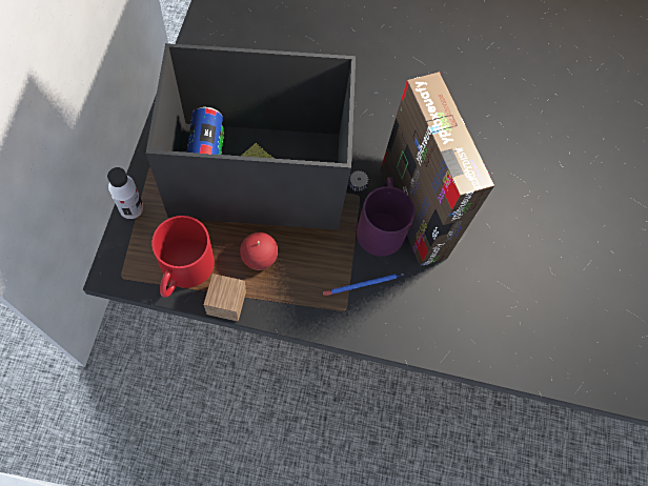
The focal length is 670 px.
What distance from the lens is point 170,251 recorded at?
112.8 cm

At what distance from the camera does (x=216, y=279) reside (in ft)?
3.486

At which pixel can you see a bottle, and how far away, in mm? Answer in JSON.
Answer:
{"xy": [124, 194], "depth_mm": 1073}

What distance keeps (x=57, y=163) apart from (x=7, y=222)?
0.202 meters

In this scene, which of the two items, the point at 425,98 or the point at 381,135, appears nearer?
the point at 425,98

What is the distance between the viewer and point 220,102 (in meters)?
1.165

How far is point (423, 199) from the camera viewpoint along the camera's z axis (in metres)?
1.049

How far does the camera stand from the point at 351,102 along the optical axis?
1013 millimetres

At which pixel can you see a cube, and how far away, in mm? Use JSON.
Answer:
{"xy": [225, 297], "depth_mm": 1052}

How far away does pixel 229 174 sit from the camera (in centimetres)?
100.3

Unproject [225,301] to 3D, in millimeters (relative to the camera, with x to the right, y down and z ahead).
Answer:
(-156, 93, 1049)

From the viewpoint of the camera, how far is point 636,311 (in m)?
1.150

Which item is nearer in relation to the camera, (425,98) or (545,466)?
(425,98)

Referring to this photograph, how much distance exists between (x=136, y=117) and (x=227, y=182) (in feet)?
2.841

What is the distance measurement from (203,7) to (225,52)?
36.7cm

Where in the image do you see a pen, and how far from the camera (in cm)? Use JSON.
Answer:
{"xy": [361, 284], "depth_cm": 112.6}

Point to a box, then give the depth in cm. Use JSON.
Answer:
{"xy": [434, 167], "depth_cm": 96.8}

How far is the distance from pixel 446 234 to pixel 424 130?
6.69 inches

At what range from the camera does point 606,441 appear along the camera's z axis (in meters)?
1.831

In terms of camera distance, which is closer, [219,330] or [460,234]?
[460,234]

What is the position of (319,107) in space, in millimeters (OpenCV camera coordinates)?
(-8, -237, 1169)
